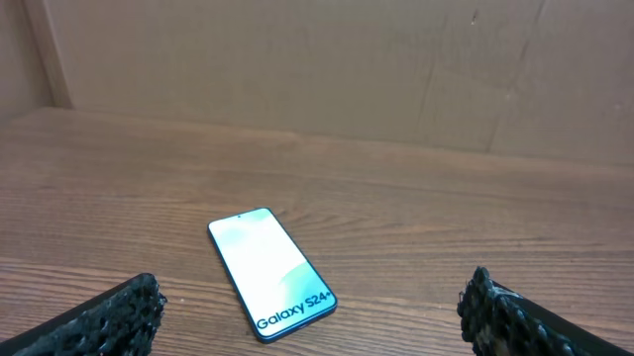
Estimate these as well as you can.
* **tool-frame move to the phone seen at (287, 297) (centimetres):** 2.6 to the left; 14.6 down; 13.7 forward
